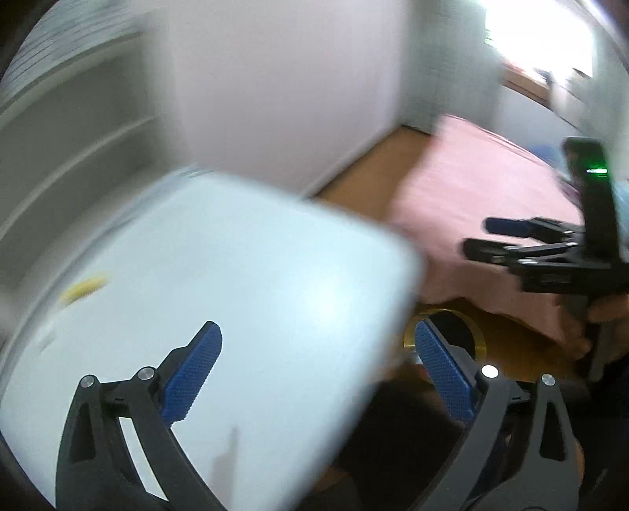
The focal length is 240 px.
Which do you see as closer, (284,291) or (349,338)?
(349,338)

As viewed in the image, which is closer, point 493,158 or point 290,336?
point 290,336

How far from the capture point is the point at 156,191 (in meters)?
0.34

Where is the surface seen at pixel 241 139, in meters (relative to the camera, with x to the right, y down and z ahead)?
(-0.261, -0.411, 0.761)

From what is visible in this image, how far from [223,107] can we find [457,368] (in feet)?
2.70

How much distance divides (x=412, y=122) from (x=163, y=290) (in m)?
3.02

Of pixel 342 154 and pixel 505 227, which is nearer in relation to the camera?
pixel 505 227

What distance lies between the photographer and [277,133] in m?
0.90

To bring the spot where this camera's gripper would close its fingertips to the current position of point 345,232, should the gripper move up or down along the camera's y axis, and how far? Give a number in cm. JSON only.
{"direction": "up", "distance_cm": 6.2}

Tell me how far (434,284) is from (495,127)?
8.440 ft

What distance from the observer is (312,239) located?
0.27 m

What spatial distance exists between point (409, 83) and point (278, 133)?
87.33 inches

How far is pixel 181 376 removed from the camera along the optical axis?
0.07 metres

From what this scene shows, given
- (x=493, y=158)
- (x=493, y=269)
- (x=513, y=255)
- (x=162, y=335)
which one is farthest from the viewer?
(x=493, y=158)

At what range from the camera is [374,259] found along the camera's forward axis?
251 mm

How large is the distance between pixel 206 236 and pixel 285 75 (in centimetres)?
84.5

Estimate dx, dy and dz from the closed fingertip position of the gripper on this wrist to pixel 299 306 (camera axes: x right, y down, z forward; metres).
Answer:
(-0.014, 0.010, 0.081)

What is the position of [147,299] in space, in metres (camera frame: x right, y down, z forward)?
(-0.176, 0.046, 0.207)

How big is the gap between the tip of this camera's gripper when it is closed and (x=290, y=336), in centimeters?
7.2

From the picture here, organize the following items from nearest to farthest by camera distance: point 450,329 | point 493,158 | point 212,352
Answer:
point 212,352 → point 450,329 → point 493,158

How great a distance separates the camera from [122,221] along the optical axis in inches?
11.54

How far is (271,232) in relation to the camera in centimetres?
27.6

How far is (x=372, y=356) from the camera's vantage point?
18.0 cm

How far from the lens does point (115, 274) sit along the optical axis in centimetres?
22.5

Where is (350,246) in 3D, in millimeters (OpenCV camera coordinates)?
(37, -10, 262)

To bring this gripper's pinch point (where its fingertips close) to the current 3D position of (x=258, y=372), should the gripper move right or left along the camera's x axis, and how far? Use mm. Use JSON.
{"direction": "left", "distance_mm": 45}

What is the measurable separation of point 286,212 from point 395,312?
17.8 cm
